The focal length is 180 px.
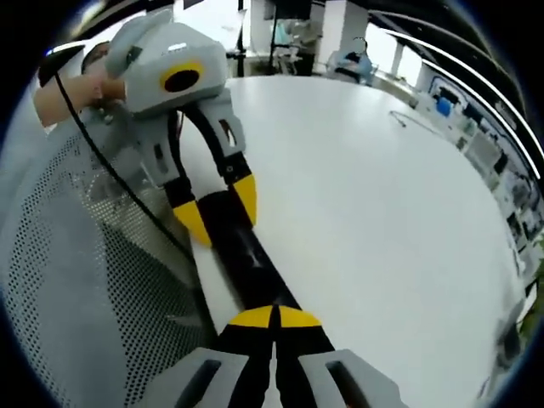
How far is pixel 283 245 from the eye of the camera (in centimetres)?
17.0

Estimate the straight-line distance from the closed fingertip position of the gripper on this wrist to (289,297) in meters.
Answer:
0.006

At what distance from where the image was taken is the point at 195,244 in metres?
0.161

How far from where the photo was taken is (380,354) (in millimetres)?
111

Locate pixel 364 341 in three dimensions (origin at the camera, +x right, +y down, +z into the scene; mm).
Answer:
(83, 110, 120)

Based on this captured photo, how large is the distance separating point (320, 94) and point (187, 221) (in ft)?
1.803

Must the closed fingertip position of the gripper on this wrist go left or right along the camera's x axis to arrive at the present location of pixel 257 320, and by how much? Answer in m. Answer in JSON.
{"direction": "left", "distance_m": 0.018}

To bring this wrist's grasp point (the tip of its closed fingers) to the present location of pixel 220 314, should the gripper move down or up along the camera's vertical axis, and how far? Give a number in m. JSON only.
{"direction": "down", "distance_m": 0.022}

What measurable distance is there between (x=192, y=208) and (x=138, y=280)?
0.270 ft

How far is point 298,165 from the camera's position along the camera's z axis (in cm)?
23.7

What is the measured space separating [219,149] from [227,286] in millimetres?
116

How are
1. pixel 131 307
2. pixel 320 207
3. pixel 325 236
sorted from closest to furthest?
pixel 131 307, pixel 325 236, pixel 320 207

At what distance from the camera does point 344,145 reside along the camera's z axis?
0.278 m

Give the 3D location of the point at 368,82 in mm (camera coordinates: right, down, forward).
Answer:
(1131, -1629, 1426)

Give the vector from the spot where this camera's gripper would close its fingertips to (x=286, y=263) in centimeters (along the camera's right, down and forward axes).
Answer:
(0.2, -1.6, 3.3)

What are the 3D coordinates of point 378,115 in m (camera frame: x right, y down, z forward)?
(0.331, -0.327, 0.420)

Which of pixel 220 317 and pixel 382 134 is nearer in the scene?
pixel 220 317

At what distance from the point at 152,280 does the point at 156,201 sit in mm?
95

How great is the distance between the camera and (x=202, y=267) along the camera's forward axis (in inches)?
5.91

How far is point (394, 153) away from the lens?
11.48 inches

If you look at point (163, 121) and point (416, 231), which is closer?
point (163, 121)

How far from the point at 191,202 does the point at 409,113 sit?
3.178 ft

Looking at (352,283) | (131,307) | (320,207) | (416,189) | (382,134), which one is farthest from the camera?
(382,134)

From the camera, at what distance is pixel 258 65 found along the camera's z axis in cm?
163.1

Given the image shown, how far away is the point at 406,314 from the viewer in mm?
131

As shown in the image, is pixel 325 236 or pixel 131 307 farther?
pixel 325 236

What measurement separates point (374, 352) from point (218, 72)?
0.834 feet
